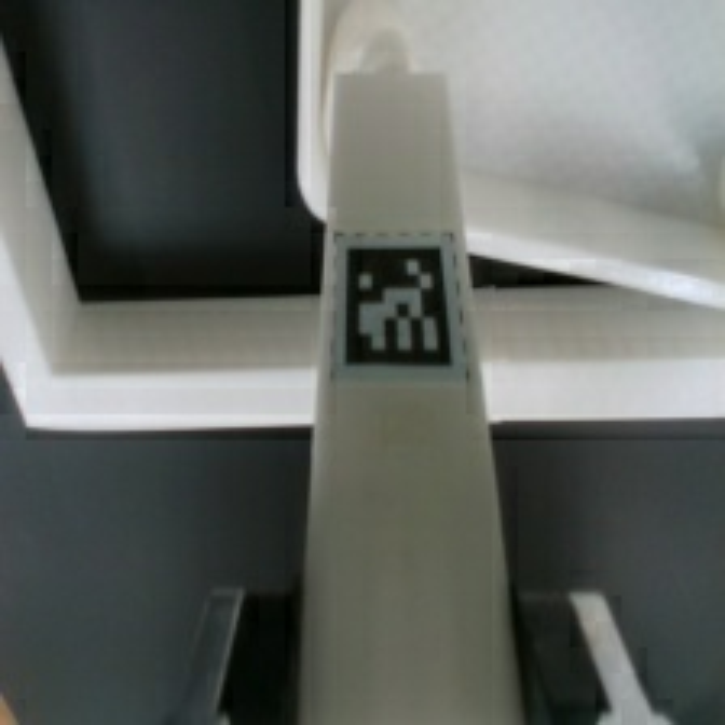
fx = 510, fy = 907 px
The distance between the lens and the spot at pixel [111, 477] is 30 cm.
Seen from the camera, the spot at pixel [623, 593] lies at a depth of 34 cm.
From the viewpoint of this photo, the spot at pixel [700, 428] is 28 cm away.
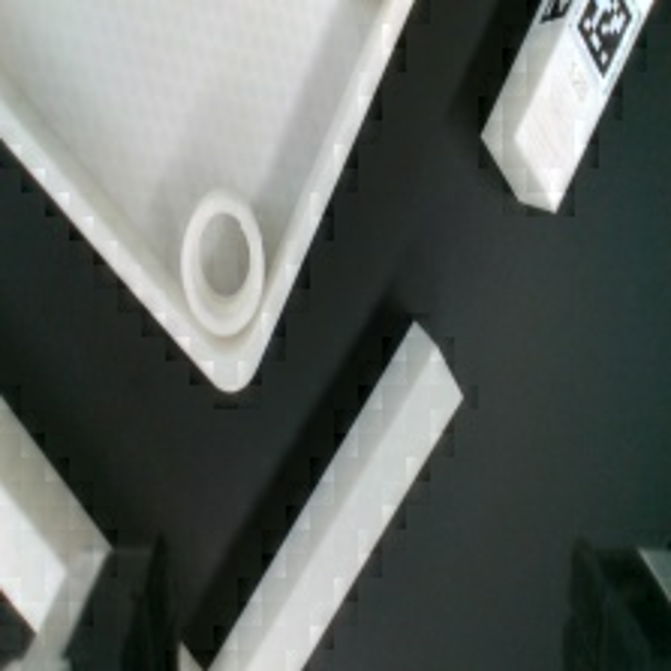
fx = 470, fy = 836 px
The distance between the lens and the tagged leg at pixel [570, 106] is 22 cm.
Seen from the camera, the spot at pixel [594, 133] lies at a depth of 25 cm.
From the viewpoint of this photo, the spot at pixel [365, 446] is 23 cm away.
